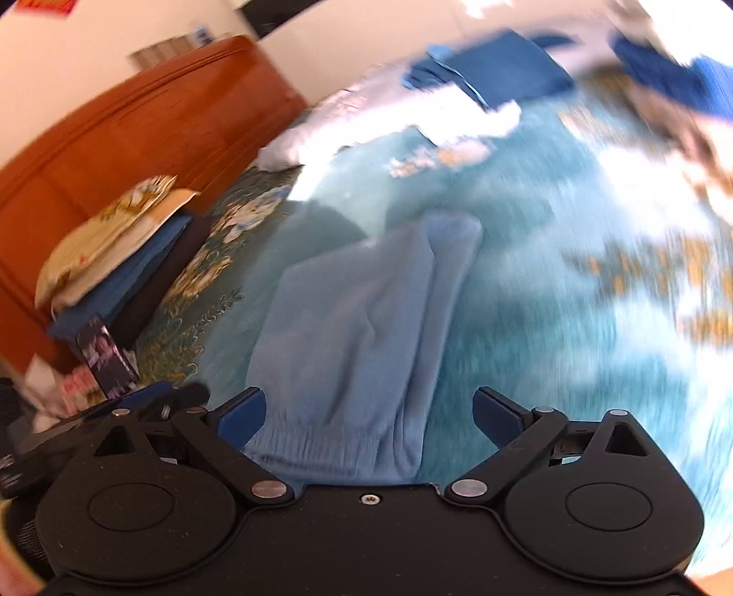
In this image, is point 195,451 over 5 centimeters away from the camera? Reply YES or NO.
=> YES
